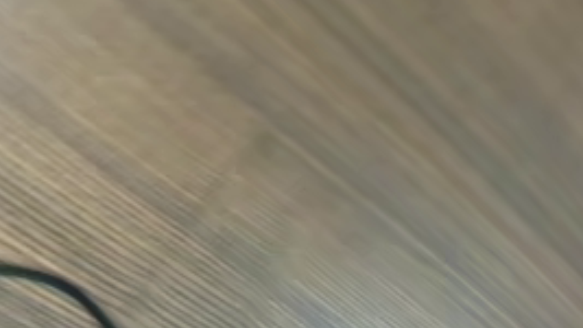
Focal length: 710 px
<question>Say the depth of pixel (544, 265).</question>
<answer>34.8 centimeters</answer>
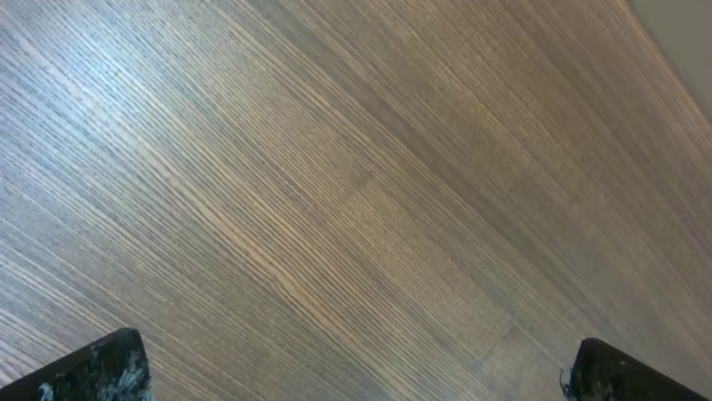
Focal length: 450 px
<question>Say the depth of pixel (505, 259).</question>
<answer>34.6 centimeters</answer>
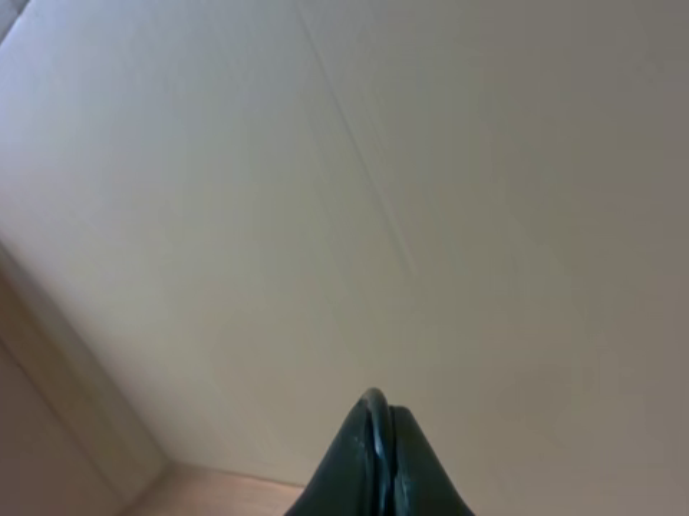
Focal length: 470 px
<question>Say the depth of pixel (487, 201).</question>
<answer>34.1 centimeters</answer>
